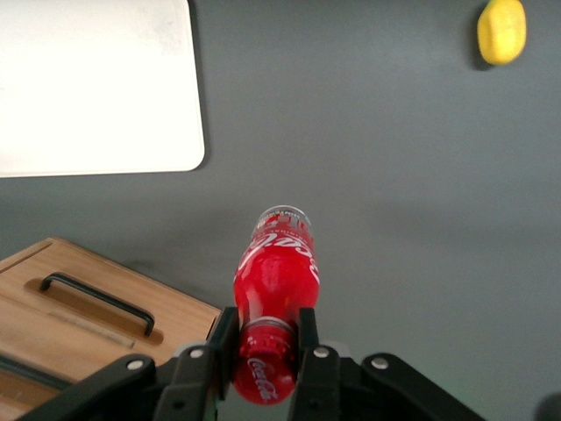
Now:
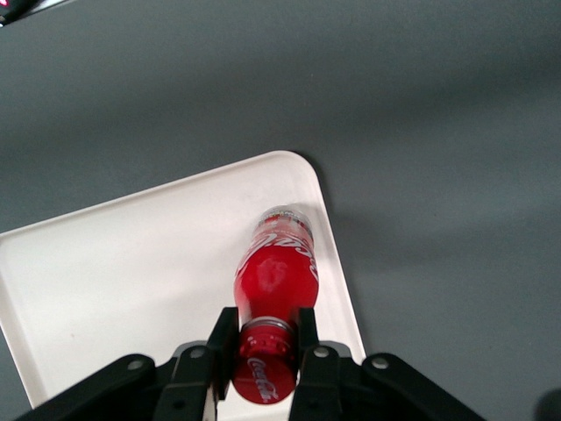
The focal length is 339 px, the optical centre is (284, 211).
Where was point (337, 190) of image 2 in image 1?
[201, 22]
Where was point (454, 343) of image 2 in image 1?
[256, 141]
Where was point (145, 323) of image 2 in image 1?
[60, 88]
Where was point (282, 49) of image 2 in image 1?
out of view
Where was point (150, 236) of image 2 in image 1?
[69, 23]
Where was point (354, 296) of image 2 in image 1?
[201, 98]
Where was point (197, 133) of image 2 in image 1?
out of view
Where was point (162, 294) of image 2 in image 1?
[74, 69]
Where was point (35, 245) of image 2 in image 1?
out of view
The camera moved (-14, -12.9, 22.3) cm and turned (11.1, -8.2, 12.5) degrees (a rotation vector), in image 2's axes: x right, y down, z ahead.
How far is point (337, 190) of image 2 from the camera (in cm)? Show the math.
Same point in image 1: (201, 22)
Lens distortion: small
With the camera's turn undone = (201, 22) rotated by (-11.1, 8.2, -12.5) degrees = (227, 119)
Parallax in x = 227 - 337 = -110 px
Pixels from centre = 227 - 284 = -57 px
Depth = (focal length · move right - pixels from centre · move ahead) / parallax = (339 · (-14) - (-57) · 22.3) / (-110) = (-4746 - (-1271.1)) / (-110) = -3474.9 / (-110) = 31.6 cm
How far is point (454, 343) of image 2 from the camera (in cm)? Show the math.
Same point in image 1: (256, 141)
Lens distortion: small
With the camera's turn undone = (256, 141) rotated by (-11.1, 8.2, -12.5) degrees = (297, 210)
Parallax in x = 297 - 454 = -157 px
Pixels from centre = 297 - 284 = 13 px
Depth = (focal length · move right - pixels from centre · move ahead) / parallax = (339 · (-14) - 13 · 22.3) / (-157) = (-4746 - 289.9) / (-157) = -5035.9 / (-157) = 32.1 cm
